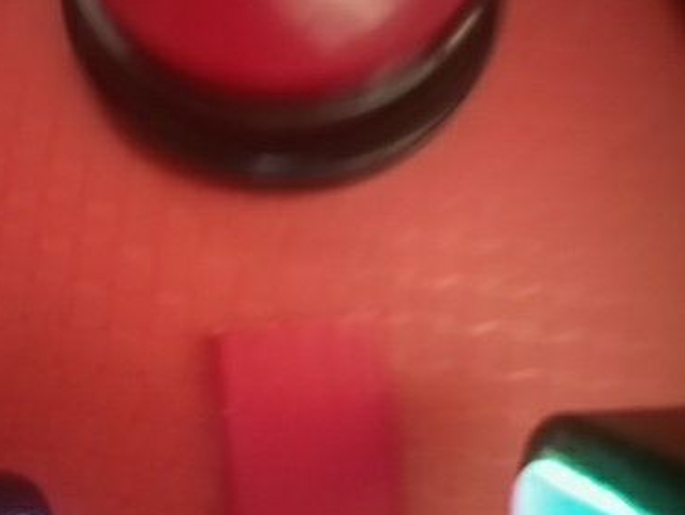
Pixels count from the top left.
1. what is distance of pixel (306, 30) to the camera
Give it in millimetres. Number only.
95
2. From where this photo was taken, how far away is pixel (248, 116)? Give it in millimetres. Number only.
101
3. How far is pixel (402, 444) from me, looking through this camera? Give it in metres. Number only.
0.113
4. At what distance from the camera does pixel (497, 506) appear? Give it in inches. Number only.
4.4
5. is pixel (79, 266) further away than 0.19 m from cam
no
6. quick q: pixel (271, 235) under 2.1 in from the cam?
no
